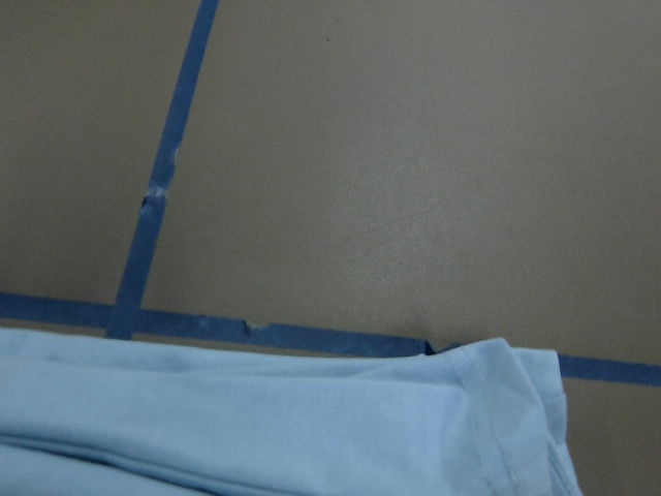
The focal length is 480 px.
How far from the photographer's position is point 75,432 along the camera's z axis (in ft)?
0.533

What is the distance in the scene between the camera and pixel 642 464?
198 mm

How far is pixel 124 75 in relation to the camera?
0.823ft

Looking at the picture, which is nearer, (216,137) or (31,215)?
(31,215)

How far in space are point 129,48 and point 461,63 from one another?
19.7 cm

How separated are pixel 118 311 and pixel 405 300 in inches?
4.77

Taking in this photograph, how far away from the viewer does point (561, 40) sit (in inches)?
13.05

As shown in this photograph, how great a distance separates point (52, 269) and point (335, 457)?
0.136 m

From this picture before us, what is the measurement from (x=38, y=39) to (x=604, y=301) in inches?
12.65

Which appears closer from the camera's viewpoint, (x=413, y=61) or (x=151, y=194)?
(x=151, y=194)

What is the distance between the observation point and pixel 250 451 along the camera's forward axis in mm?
169

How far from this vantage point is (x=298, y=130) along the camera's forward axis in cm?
25.3

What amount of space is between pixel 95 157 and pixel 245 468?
0.155m

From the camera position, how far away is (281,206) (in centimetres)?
22.9

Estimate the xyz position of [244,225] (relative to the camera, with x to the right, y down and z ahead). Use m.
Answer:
(-0.040, -0.010, 0.220)

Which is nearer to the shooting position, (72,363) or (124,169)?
(72,363)

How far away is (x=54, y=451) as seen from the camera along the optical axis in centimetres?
16.3

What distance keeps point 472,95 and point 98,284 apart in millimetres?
230

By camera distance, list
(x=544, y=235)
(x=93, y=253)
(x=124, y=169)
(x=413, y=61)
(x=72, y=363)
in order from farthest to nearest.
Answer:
(x=413, y=61) > (x=544, y=235) > (x=124, y=169) > (x=93, y=253) > (x=72, y=363)

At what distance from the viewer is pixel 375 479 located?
0.170 meters

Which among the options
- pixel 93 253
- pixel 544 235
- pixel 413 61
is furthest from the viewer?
pixel 413 61

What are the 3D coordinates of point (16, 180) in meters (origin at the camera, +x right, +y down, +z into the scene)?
(-0.140, -0.029, 0.212)

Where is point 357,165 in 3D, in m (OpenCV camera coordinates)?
(0.014, -0.042, 0.248)
